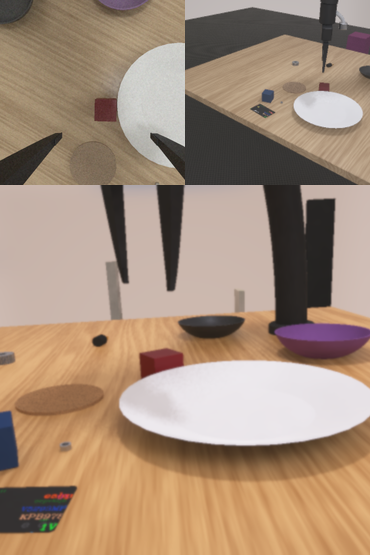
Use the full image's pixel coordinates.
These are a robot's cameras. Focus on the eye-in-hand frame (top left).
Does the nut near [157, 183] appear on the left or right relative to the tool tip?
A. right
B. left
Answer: A
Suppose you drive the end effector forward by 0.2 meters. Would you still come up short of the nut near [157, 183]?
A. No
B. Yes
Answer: A
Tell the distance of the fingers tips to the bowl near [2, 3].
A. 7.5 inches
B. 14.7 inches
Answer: B
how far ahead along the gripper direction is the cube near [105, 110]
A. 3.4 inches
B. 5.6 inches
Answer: A
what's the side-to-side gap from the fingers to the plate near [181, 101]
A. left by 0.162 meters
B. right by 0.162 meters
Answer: B
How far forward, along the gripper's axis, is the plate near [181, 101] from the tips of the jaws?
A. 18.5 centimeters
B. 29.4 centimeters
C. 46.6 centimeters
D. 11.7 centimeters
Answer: D
